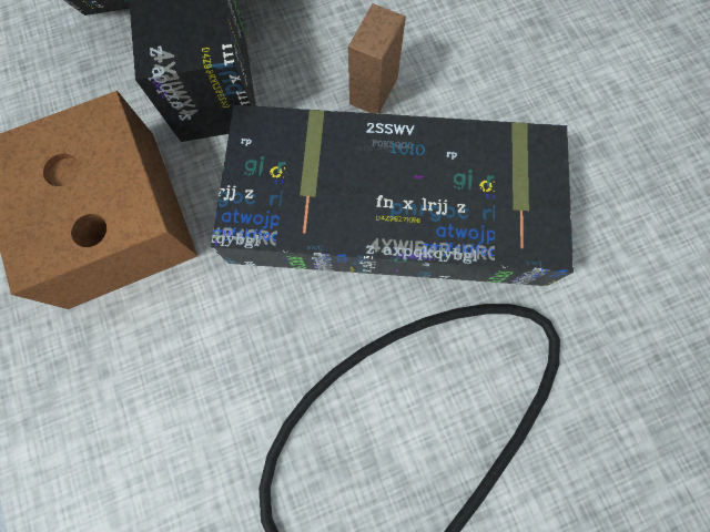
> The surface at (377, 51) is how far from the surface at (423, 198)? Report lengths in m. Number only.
0.083
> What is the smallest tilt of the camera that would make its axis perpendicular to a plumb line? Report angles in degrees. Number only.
76
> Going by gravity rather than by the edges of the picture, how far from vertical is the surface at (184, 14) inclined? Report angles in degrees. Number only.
90
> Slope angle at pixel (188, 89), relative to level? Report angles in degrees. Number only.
90
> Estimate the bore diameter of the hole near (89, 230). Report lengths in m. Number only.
0.018
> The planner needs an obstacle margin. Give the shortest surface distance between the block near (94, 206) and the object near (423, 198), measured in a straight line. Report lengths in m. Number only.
0.019
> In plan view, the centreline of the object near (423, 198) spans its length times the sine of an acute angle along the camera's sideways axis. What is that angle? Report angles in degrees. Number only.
84
